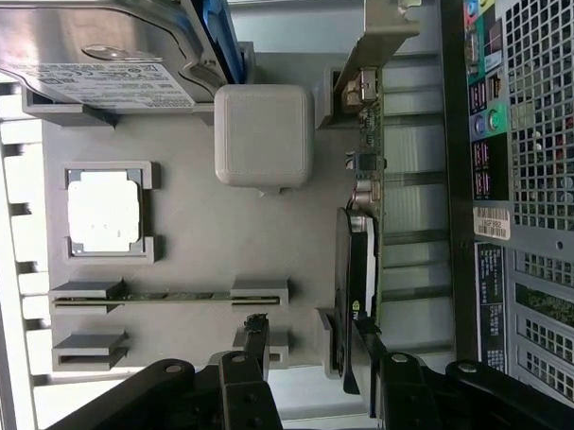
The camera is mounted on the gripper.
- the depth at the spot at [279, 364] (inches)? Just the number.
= 9.1
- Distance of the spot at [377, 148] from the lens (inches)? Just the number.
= 6.8
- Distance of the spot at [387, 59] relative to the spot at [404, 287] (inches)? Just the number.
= 6.3
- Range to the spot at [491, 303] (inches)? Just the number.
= 9.5
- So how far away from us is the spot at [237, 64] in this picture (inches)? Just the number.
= 7.3
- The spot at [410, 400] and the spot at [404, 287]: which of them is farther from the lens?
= spot at [404, 287]
